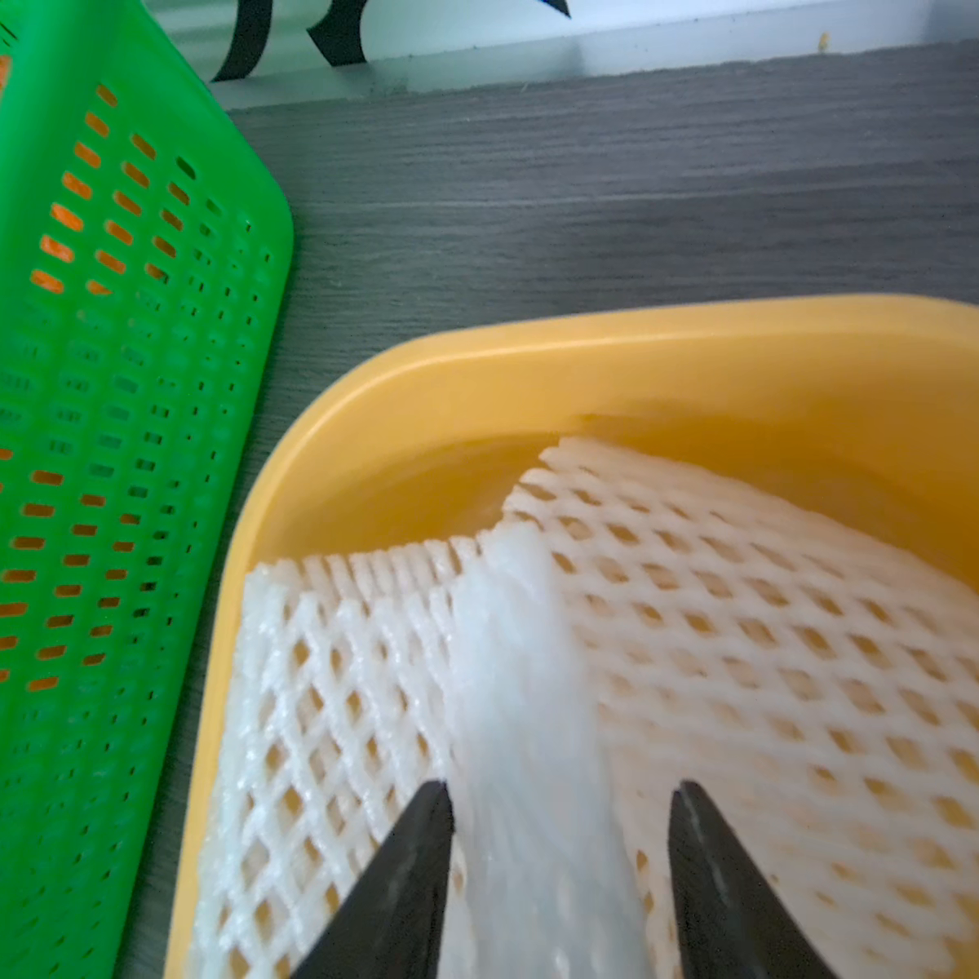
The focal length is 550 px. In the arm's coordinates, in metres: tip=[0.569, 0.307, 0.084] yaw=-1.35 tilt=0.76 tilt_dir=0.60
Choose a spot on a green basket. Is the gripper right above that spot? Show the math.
Green basket: pixel (50, 392)
Spot straight below the gripper: (637, 749)
Error right in the image: about -0.112 m
Error up in the image: about 0.074 m
Image right, in the arm's axes = (cos(yaw), sin(yaw)) = (cos(-1.35), sin(-1.35)) = (0.219, -0.976)
Image up, in the arm's axes = (-sin(yaw), cos(yaw)) = (0.976, 0.219)
Move = error right * image right + error up * image up = -0.112 * (0.219, -0.976) + 0.074 * (0.976, 0.219) = (0.048, 0.126) m
Goal = tip + move = (0.569, 0.307) + (0.048, 0.126) = (0.617, 0.433) m
Distance to move = sqrt(0.048^2 + 0.126^2) = 0.135 m
Lined up (within 0.02 m)? 0.135 >= 0.02, so no
